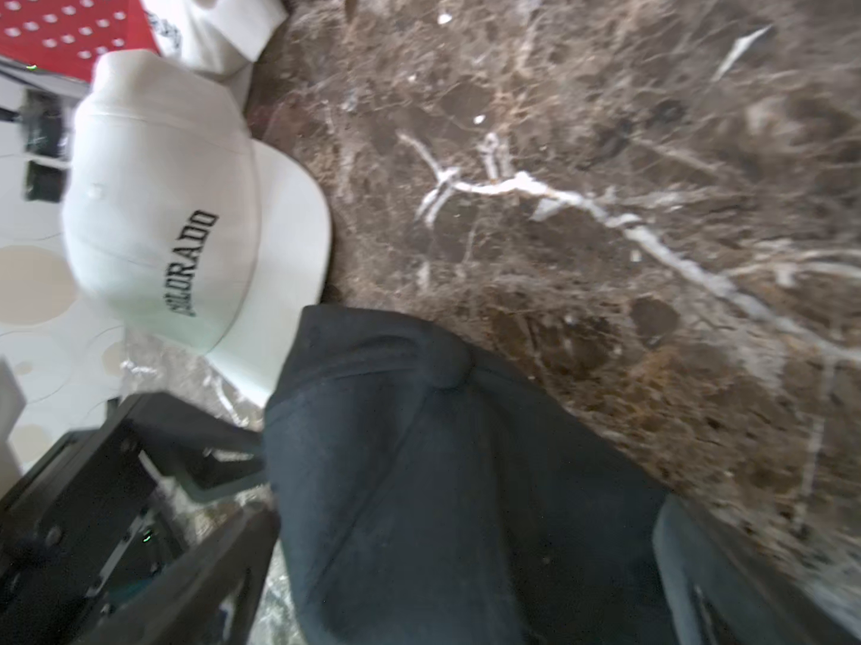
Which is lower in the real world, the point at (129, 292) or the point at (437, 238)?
the point at (437, 238)
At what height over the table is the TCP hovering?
3.0 in
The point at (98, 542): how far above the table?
4.5 in
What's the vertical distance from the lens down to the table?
6.0 in
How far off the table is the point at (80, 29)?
3.0 in
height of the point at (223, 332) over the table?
0.9 in
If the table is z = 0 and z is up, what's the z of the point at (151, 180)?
3.1 in
